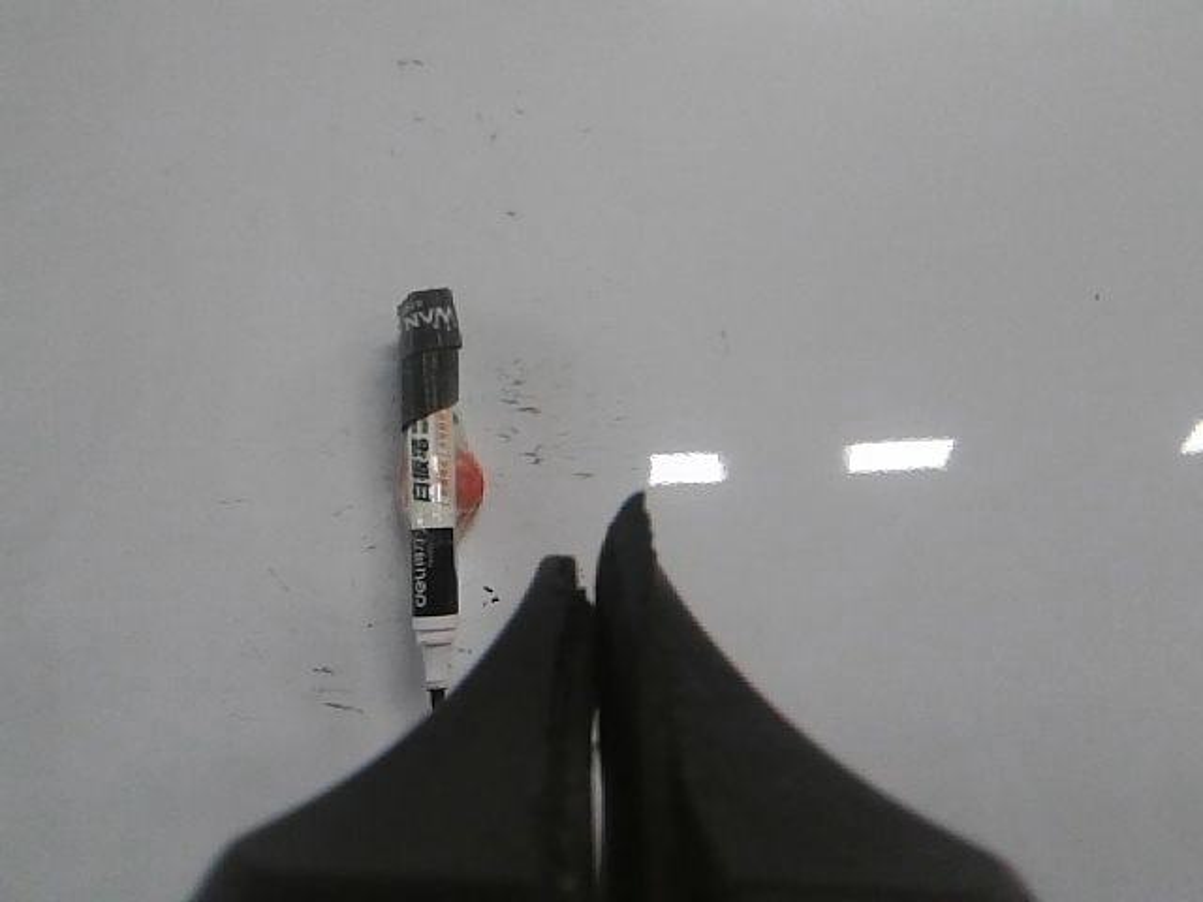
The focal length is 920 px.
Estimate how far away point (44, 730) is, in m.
0.307
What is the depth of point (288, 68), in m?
0.350
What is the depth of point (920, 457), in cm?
33.6
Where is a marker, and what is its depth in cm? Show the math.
Location: (433, 342)
Edges: (430, 290), (430, 692)
Apparent span = 692 − 290 = 402 px
Physical span ≈ 13.2 cm
Depth = focal length × physical span ÷ apparent span = 920 × 13.2 ÷ 402 = 30.2 cm
